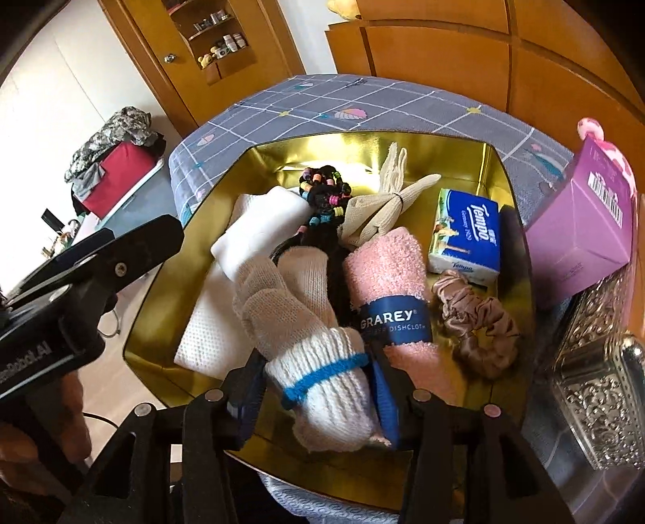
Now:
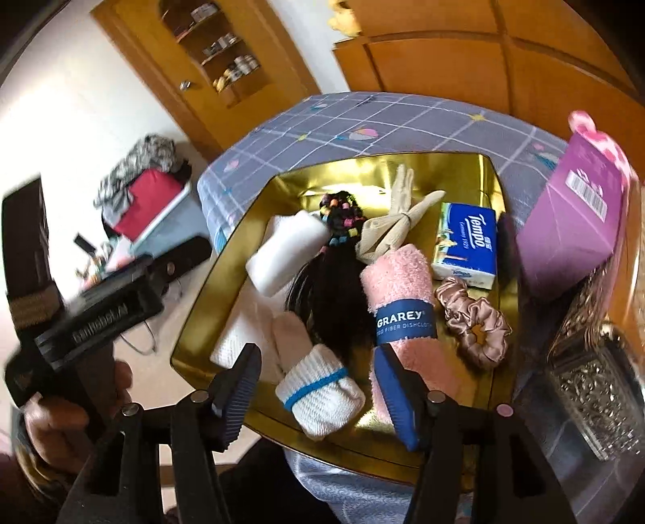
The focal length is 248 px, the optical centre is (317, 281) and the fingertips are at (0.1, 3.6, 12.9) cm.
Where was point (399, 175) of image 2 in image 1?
[391, 154]
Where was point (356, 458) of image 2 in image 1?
[339, 476]
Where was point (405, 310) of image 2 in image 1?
[392, 310]
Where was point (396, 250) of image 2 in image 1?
[384, 235]
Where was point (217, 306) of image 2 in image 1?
[175, 293]
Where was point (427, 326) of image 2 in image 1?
[419, 329]
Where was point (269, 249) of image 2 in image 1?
[239, 228]
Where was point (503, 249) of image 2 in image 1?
[506, 245]
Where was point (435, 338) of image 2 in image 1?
[429, 342]
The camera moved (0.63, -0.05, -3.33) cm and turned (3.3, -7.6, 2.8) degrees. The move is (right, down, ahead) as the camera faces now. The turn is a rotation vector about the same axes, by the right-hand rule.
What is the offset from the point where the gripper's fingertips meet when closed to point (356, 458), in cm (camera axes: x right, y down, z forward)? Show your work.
Same point in image 1: (339, 476)
Lens distortion: too large to triangulate
Estimated depth ~ 13.3 cm
Right of the camera ~ 2.6 cm
Down from the camera ~ 11.8 cm
Offset = (right, down, depth) - fingertips = (2.6, 11.8, 13.3) - (0.1, 3.6, 12.9) = (2.5, 8.2, 0.4) cm
Between the fingers? no
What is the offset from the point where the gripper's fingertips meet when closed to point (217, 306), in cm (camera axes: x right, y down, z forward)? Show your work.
Same point in image 1: (175, 293)
Lens distortion: too large to triangulate
Estimated depth ~ 26.4 cm
Right of the camera ~ -11.3 cm
Down from the camera ~ 2.8 cm
Offset = (right, down, depth) - fingertips = (-11.3, 2.8, 26.4) - (0.1, 3.6, 12.9) = (-11.4, -0.8, 13.5) cm
Between the fingers? no
